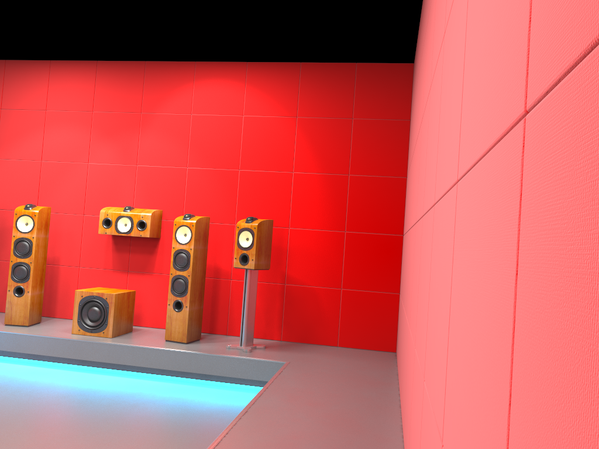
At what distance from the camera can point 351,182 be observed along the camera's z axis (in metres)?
4.54

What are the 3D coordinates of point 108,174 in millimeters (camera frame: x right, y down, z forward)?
(-1816, -475, 4932)

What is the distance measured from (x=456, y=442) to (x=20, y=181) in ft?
17.3

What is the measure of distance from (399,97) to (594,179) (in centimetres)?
438

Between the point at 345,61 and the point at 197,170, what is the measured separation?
1.66 metres

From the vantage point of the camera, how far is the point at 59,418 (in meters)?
3.03

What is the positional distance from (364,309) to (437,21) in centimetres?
301

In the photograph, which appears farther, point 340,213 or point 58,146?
point 58,146

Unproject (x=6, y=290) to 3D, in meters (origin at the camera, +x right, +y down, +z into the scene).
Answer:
(-2.86, 0.65, 5.06)

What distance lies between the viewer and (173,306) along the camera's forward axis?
13.8 ft

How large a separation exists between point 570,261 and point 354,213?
418 centimetres

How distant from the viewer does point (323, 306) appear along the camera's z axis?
453 centimetres

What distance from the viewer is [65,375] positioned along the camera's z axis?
3.94m

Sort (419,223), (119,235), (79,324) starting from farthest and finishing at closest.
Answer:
(119,235)
(79,324)
(419,223)

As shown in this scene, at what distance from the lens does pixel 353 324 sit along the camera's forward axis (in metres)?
4.48

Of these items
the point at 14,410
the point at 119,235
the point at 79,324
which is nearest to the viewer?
the point at 14,410

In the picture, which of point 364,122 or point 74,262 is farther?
point 74,262

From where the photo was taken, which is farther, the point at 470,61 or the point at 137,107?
the point at 137,107

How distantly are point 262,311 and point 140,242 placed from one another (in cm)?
133

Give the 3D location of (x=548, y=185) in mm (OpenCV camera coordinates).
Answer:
(199, -32, 414)

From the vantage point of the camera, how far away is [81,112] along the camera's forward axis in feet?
16.5

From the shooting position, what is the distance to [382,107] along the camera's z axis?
4528 mm

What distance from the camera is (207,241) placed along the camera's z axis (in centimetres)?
439
